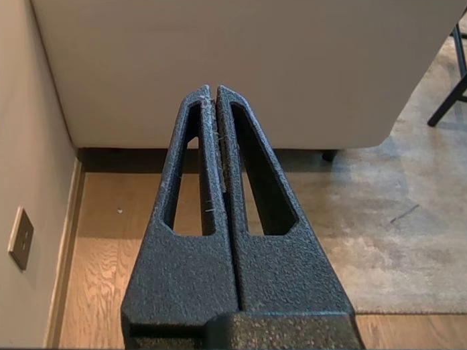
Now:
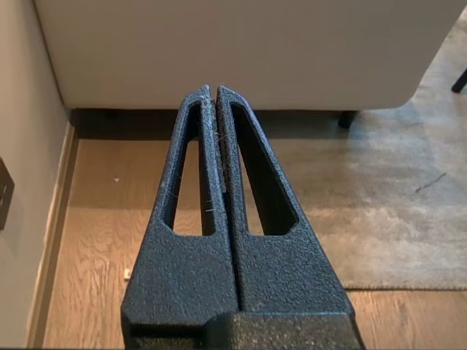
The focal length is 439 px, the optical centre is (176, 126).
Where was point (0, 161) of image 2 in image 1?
[23, 212]
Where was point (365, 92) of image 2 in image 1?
[345, 131]
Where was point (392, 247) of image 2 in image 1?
[368, 274]
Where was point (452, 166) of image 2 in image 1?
[425, 198]
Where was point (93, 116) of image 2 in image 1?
[98, 151]
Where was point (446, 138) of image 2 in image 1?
[420, 171]
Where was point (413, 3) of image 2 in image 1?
[383, 65]
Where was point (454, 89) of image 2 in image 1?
[430, 123]
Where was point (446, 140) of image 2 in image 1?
[420, 173]
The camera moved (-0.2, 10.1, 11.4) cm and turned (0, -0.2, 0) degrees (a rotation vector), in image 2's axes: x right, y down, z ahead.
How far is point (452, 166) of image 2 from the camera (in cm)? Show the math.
Same point in image 1: (425, 198)
Lens distortion: small
With the camera's turn undone = (425, 198) rotated by (0, 0.2, 0) degrees = (427, 198)
Shift in y = 198 − 166 = 32 px
Pixels from centre = 198 − 126 = 72 px
Depth = (focal length × move down − pixels from centre × move ahead) ÷ shift = (439 × 10.1 − 72 × 11.4) ÷ 32 = (4433.9 − 820.8) ÷ 32 = 3613.1 ÷ 32 = 112.9 cm
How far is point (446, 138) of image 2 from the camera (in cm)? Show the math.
Same point in image 1: (420, 171)
Lens distortion: small
With the camera's turn undone = (420, 171) rotated by (0, 0.2, 0) degrees = (422, 171)
Shift in y = 171 − 138 = 33 px
Pixels from centre = 171 − 126 = 45 px
Depth = (focal length × move down − pixels from centre × move ahead) ÷ shift = (439 × 10.1 − 45 × 11.4) ÷ 33 = (4433.9 − 513) ÷ 33 = 3920.9 ÷ 33 = 118.8 cm
